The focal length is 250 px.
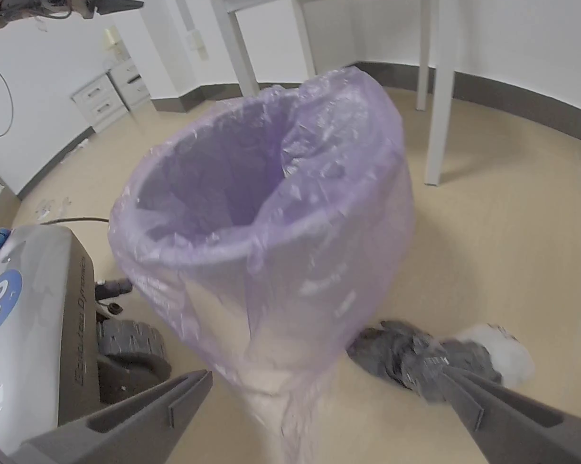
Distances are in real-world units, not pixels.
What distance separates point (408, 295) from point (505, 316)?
142 mm

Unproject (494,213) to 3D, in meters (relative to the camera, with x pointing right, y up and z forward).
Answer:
(0.365, 0.040, 0.353)

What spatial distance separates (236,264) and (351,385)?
9.39 inches

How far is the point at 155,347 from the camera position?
287mm

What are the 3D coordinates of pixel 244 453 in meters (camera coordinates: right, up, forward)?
(-0.065, -0.269, 0.234)

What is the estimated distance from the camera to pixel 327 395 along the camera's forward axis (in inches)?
10.16

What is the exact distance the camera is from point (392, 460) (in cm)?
18.7

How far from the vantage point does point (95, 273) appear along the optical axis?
56.1cm

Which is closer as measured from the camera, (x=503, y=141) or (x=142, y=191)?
(x=142, y=191)

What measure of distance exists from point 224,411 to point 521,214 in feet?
1.914

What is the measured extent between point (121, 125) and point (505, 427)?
92.98 inches

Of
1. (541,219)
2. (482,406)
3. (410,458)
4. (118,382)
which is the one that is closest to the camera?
(482,406)

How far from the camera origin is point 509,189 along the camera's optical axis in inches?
14.84

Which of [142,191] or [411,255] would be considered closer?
[142,191]

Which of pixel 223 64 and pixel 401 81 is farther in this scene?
pixel 223 64

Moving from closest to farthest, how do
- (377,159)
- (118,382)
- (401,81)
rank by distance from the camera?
(377,159), (118,382), (401,81)

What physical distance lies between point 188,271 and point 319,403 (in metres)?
0.240

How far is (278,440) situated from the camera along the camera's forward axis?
236 millimetres

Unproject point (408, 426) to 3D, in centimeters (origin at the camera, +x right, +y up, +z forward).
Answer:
(12.8, -21.9, 20.6)

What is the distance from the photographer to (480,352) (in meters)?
0.168

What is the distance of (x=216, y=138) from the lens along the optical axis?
266 mm

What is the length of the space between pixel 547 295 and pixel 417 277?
210 millimetres

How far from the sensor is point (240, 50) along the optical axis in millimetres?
373
